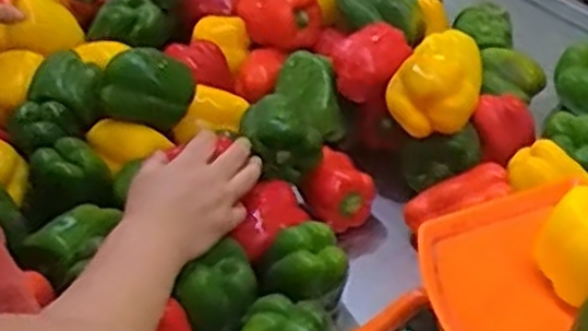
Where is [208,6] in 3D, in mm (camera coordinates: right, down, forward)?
(-113, -216, 1167)

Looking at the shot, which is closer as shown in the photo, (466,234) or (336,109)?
(466,234)

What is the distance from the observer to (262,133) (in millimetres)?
848

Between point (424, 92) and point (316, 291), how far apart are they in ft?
0.786

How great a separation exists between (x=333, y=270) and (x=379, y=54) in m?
0.280

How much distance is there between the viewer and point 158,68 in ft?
3.097

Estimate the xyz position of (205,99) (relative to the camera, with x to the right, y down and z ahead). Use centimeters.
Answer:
(-10.0, -7.6, 99.3)

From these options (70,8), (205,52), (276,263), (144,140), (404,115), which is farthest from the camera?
(70,8)

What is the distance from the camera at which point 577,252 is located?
627 millimetres

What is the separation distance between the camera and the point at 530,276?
0.700 meters

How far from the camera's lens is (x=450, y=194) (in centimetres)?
87.7

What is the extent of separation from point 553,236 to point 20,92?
65.1 cm

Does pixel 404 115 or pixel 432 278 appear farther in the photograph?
pixel 404 115

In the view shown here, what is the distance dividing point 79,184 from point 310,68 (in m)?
0.288

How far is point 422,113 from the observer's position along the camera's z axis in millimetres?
876

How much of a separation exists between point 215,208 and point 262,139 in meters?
0.119

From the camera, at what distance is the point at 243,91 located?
106.3 cm

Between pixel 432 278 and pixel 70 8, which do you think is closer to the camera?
pixel 432 278

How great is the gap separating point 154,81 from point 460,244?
40.1 centimetres

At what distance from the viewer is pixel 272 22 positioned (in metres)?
1.093

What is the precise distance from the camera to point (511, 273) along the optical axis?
0.705m

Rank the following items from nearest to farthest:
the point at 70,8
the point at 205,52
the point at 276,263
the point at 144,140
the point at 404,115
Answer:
the point at 276,263 → the point at 404,115 → the point at 144,140 → the point at 205,52 → the point at 70,8

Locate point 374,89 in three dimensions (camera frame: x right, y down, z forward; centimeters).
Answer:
(9.3, -8.7, 95.3)
